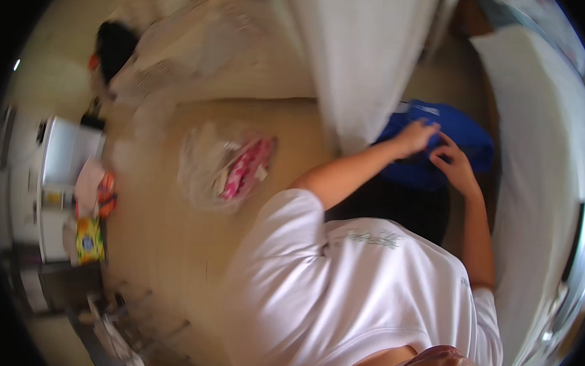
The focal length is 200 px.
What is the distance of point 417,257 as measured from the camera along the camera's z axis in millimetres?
212

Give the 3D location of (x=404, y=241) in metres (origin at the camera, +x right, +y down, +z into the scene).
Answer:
(0.145, 0.076, 0.227)

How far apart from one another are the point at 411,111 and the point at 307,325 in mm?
554

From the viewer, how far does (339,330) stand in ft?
0.452

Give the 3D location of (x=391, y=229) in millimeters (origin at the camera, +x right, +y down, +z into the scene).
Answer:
(130, 62, 239)

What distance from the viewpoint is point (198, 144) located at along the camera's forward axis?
767 millimetres

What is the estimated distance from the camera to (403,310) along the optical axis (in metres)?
0.160

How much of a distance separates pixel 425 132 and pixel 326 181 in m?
0.233

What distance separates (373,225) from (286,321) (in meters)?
0.173

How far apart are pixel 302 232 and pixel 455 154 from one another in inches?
13.75

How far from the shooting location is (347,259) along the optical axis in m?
0.202

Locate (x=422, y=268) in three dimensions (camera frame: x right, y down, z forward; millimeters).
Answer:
(165, 108, 203)

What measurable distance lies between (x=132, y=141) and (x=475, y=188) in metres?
1.696

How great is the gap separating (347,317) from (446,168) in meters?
0.355

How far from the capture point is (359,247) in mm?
220

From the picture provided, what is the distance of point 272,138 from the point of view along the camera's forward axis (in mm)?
849

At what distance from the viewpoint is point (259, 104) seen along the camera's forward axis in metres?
0.828

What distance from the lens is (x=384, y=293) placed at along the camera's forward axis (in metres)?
0.172
